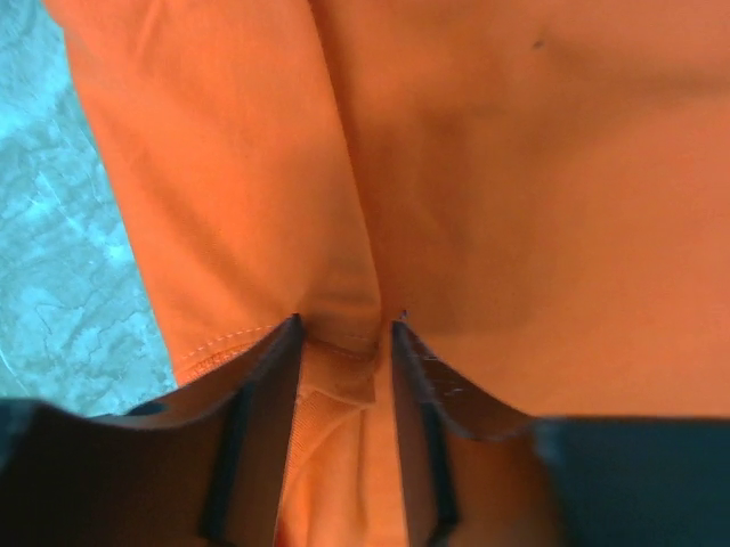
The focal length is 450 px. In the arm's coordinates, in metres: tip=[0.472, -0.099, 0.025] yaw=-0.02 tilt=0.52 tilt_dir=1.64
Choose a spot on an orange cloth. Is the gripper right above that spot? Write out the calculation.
Orange cloth: pixel (500, 170)
Spot straight below the gripper: (345, 329)
Offset right in the picture ≈ 0.046 m
Offset up in the picture ≈ 0.053 m
Picture right, in the arm's axes = (cos(yaw), sin(yaw)) = (cos(-0.02), sin(-0.02)) = (1.000, -0.020)
Picture up, in the arm's axes = (-sin(yaw), cos(yaw)) = (0.020, 1.000)
Move = offset right × picture right + offset up × picture up = 0.046 × (1.000, -0.020) + 0.053 × (0.020, 1.000) = (0.047, 0.052) m
Goal = tip + move = (0.472, -0.099) + (0.047, 0.052) = (0.519, -0.047) m
Distance to move = √(0.047² + 0.052²) = 0.070 m
Lined up (within 0.02 m)? 0.070 ≥ 0.02, so no
